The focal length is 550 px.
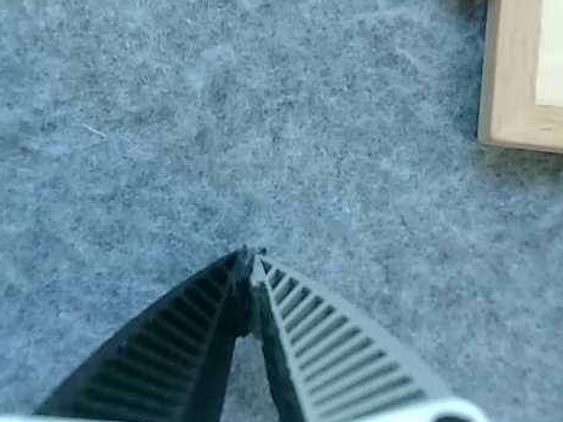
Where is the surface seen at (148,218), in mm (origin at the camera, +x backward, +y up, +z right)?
(-131, -2, -32)

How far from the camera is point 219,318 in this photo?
0.105 m

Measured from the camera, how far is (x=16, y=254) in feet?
0.433

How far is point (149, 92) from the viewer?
0.132m

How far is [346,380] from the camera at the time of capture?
0.280 feet

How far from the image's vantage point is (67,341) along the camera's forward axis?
0.431 ft

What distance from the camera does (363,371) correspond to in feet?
0.285

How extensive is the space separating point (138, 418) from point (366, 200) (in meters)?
0.072

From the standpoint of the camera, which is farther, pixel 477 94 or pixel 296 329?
pixel 477 94

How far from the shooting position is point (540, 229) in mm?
130

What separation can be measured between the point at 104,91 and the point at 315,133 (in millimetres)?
52

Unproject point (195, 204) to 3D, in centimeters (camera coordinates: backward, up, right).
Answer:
(-13.1, 0.1, -2.1)

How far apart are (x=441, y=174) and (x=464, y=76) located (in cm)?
2.4

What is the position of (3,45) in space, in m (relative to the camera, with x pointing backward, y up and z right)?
(-0.132, 0.041, -0.068)

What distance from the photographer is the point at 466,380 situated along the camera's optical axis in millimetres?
129

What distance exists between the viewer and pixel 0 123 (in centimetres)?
13.2

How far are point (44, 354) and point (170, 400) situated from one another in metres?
0.061

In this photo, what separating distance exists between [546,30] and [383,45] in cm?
3.6

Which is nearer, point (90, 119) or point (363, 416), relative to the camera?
point (363, 416)

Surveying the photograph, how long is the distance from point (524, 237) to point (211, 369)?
0.261ft
